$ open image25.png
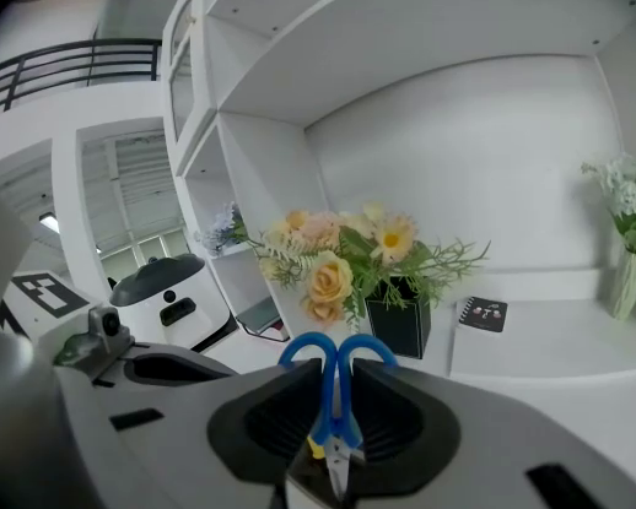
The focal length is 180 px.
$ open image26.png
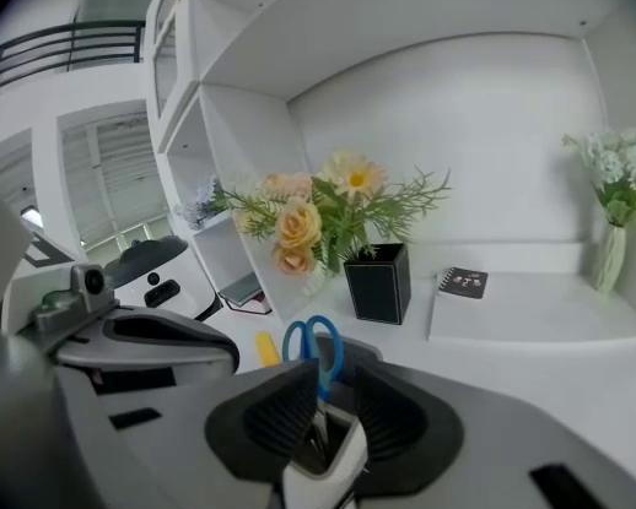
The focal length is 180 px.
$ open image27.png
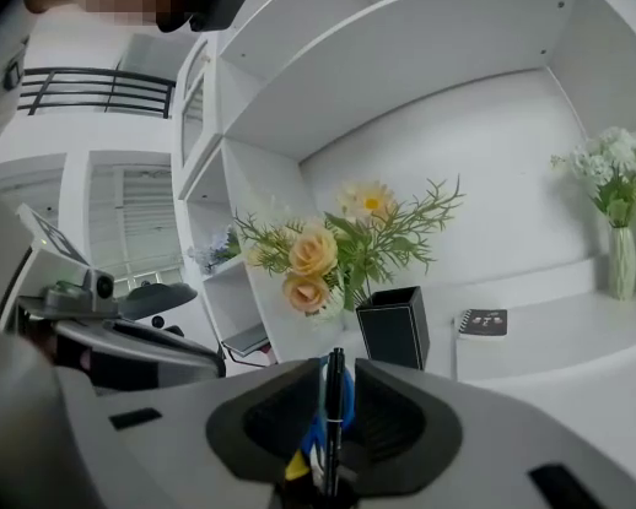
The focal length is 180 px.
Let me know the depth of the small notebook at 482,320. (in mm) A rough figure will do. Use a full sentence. From where the picture was taken, the small notebook at 482,320 is about 250 millimetres away.
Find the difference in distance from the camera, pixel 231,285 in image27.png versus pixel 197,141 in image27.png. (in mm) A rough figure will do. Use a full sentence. Measured from the camera, pixel 231,285 in image27.png sits behind pixel 197,141 in image27.png by 163 millimetres.
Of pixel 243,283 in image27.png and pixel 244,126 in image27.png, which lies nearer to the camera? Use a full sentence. Weighing pixel 243,283 in image27.png against pixel 244,126 in image27.png for camera distance, the nearer is pixel 244,126 in image27.png.
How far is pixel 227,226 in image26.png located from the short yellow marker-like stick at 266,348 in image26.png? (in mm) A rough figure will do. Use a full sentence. The segment joining pixel 227,226 in image26.png and the short yellow marker-like stick at 266,348 in image26.png has a length of 493 millimetres.
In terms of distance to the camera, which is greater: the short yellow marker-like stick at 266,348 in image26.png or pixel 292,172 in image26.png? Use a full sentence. Comparing how far the short yellow marker-like stick at 266,348 in image26.png and pixel 292,172 in image26.png are from the camera, the farther is pixel 292,172 in image26.png.
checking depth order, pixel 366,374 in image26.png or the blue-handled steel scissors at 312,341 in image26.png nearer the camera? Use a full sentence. In the comparison between pixel 366,374 in image26.png and the blue-handled steel scissors at 312,341 in image26.png, the closer to the camera is pixel 366,374 in image26.png.
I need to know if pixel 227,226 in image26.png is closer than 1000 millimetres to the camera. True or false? true
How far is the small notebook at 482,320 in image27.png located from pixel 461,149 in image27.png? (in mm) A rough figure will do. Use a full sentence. The distance from the small notebook at 482,320 in image27.png to pixel 461,149 in image27.png is 346 millimetres.
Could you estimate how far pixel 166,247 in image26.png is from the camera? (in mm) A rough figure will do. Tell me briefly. Pixel 166,247 in image26.png is at a depth of 757 millimetres.
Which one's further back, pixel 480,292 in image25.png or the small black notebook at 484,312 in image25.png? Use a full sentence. Of pixel 480,292 in image25.png and the small black notebook at 484,312 in image25.png, the more remote from the camera is pixel 480,292 in image25.png.
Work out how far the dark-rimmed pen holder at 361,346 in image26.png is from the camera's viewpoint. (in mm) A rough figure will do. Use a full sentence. Measured from the camera, the dark-rimmed pen holder at 361,346 in image26.png is 163 millimetres away.
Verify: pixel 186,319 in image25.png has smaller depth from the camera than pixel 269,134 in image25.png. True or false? false
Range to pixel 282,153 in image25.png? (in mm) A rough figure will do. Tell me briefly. The depth of pixel 282,153 in image25.png is 389 millimetres.
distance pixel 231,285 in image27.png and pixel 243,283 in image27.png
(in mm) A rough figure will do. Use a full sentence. Pixel 243,283 in image27.png lies at a distance from pixel 231,285 in image27.png of about 42 millimetres.
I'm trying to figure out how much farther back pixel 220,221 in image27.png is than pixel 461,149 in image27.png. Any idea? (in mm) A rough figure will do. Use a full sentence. The camera's distance to pixel 220,221 in image27.png is greater than its distance to pixel 461,149 in image27.png by 277 millimetres.
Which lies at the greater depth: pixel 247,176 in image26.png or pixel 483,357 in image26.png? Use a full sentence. Of the pair pixel 247,176 in image26.png and pixel 483,357 in image26.png, the one farther out is pixel 247,176 in image26.png.
